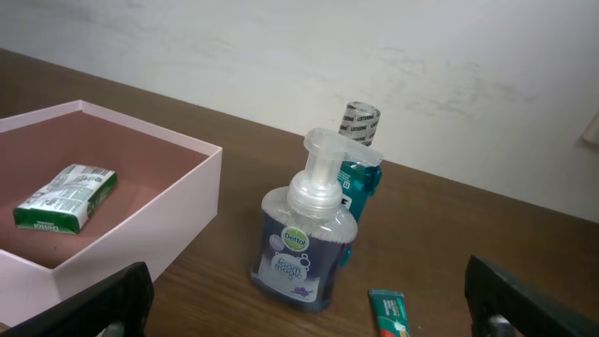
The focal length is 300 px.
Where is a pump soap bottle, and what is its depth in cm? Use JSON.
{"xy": [309, 227], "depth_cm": 23.6}
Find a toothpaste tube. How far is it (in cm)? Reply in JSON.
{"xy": [387, 302], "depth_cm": 29.4}
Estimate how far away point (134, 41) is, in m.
0.649
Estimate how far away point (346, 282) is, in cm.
32.2
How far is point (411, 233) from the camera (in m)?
0.422
